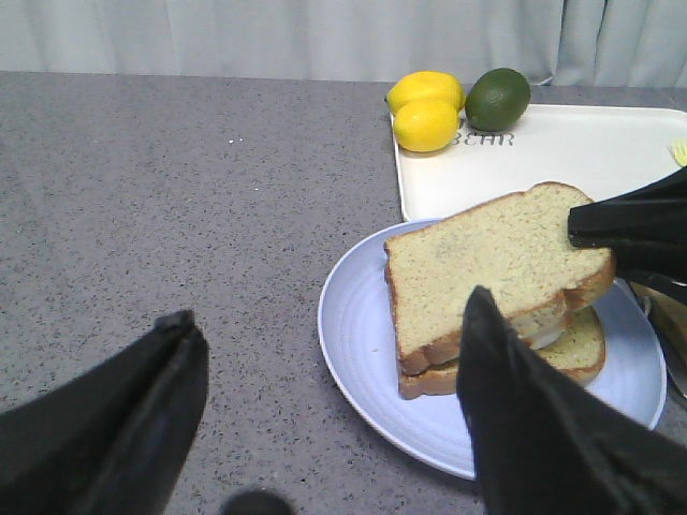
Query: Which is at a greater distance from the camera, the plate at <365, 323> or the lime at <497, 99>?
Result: lime
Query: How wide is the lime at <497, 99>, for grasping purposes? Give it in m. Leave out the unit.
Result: 0.06
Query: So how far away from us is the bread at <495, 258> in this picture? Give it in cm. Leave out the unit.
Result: 34
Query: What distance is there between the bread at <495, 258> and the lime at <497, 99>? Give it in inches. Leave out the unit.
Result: 12
